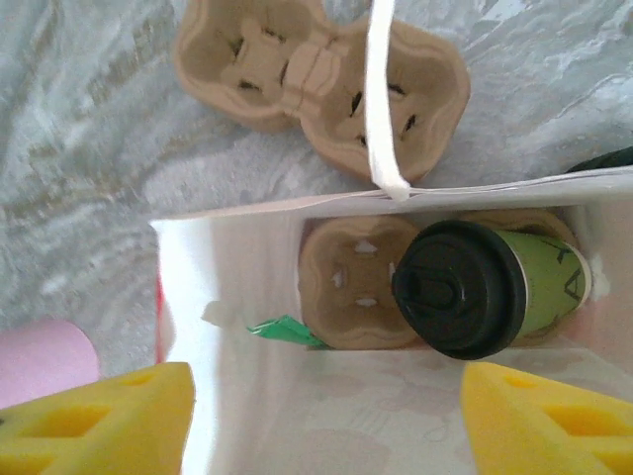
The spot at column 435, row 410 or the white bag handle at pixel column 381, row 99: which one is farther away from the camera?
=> The spot at column 435, row 410
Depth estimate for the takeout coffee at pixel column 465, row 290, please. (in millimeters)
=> 227 mm
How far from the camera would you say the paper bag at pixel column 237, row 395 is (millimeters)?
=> 152 mm
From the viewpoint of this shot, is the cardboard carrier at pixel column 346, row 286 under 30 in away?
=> Yes
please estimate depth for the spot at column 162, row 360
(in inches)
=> 4.0 in
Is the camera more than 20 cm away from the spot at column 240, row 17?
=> Yes
